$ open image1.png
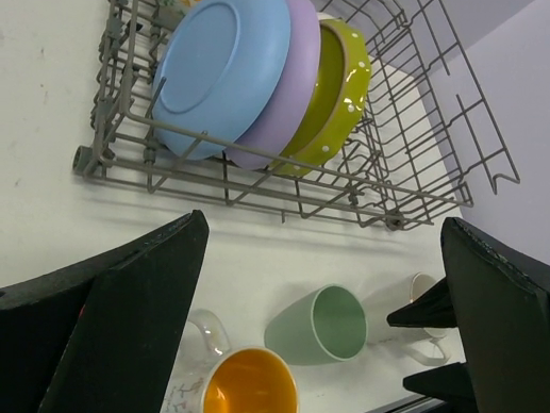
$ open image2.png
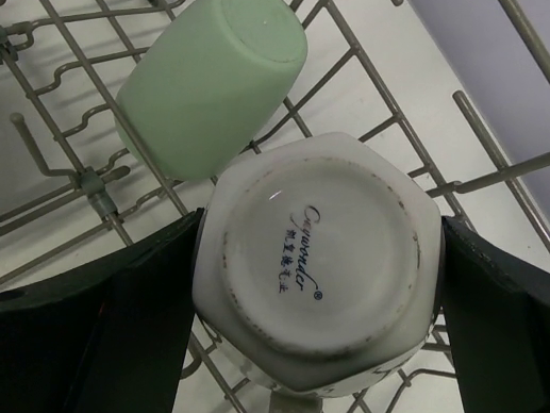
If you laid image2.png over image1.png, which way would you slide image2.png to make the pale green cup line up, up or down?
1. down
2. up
1
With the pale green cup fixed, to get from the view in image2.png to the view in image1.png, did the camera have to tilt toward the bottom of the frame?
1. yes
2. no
2
